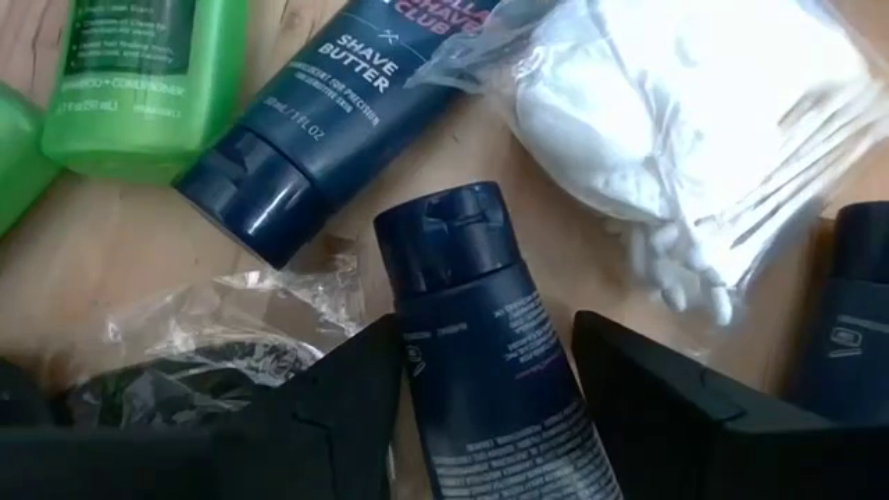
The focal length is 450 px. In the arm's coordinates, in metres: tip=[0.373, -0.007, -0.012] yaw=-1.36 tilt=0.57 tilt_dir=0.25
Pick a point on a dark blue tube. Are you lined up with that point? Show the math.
Dark blue tube: pixel (495, 346)
Going straight down, the gripper lands at: (496, 326)
Error right in the image ≈ -0.002 m
Error up in the image ≈ -0.005 m
Image right, in the arm's axes = (cos(yaw), sin(yaw)) = (cos(-1.36), sin(-1.36)) = (0.209, -0.978)
Image up, in the arm's axes = (-sin(yaw), cos(yaw)) = (0.978, 0.209)
Move = error right × image right + error up × image up = -0.002 × (0.209, -0.978) + (-0.005) × (0.978, 0.209) = (-0.005, 0.001) m
Target = tip + move = (0.373, -0.007) + (-0.005, 0.001) = (0.368, -0.006) m
Length of the move = √((-0.005)² + 0.001²) = 0.005 m
Lined up (within 0.02 m)? 0.005 < 0.02, so yes
